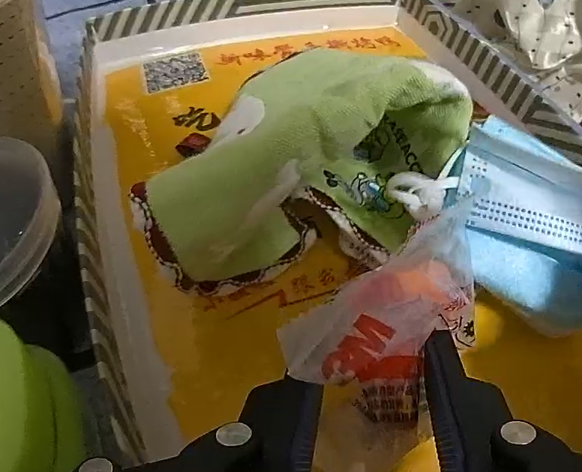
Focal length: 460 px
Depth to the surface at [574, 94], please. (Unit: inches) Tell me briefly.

The camera sees the surface at [574, 94] at a depth of 23.2 in.

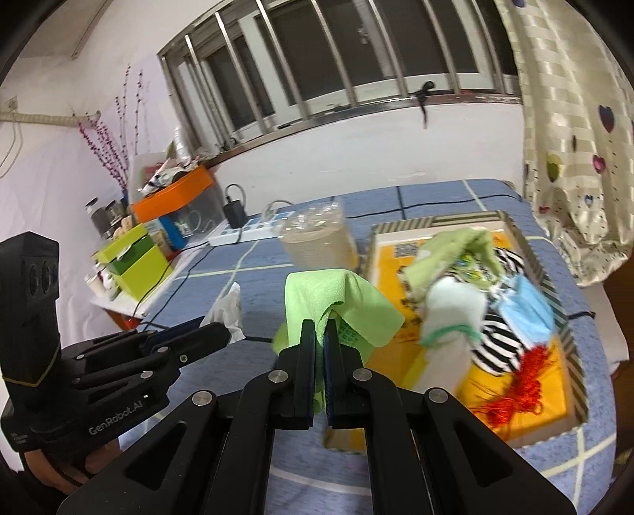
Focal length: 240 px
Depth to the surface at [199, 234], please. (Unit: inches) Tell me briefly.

The camera sees the surface at [199, 234] at a depth of 29.7 in.

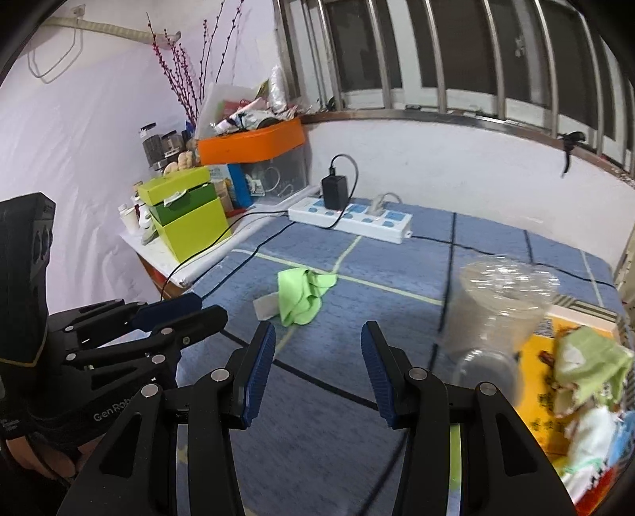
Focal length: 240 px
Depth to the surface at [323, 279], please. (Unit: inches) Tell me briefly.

The camera sees the surface at [323, 279] at a depth of 14.1 in.

